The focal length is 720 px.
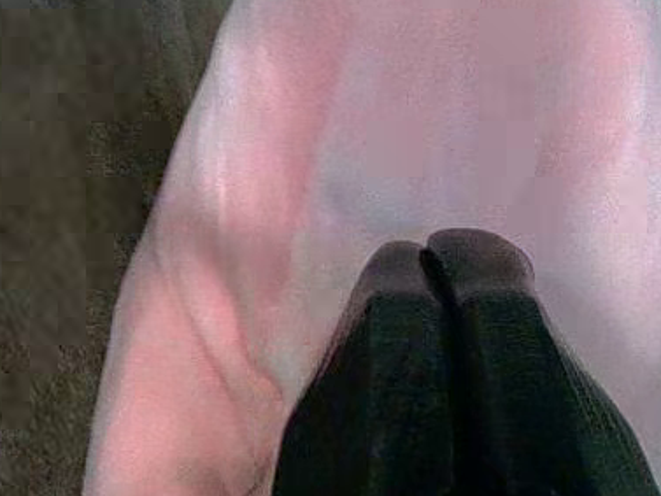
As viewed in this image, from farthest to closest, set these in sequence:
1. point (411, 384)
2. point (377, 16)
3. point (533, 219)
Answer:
1. point (377, 16)
2. point (533, 219)
3. point (411, 384)

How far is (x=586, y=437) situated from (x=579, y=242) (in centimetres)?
6.3

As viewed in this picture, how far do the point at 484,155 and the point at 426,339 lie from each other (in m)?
0.067

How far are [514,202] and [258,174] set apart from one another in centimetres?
4.7

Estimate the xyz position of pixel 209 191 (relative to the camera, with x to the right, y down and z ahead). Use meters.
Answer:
(-0.023, -0.010, 0.134)

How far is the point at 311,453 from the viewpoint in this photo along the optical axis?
2.50 inches

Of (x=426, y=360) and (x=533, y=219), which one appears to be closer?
(x=426, y=360)

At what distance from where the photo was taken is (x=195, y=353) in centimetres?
12.9

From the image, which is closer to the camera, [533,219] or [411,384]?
[411,384]

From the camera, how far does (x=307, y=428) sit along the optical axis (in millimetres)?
66

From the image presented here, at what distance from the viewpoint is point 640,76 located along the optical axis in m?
0.124

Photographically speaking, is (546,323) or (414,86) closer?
(546,323)

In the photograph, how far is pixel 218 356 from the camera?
0.128 metres

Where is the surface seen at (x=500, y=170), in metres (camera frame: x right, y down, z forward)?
(0.030, -0.014, 0.125)

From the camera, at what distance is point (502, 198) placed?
0.123 m

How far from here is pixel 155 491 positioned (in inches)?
4.75

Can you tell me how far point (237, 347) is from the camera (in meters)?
0.128

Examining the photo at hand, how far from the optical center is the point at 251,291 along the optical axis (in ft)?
0.424

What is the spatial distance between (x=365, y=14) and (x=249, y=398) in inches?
3.09

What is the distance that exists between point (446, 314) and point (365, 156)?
6.2cm

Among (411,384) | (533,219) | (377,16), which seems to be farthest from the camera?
(377,16)

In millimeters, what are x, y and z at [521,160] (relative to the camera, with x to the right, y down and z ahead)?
(34, -15, 125)
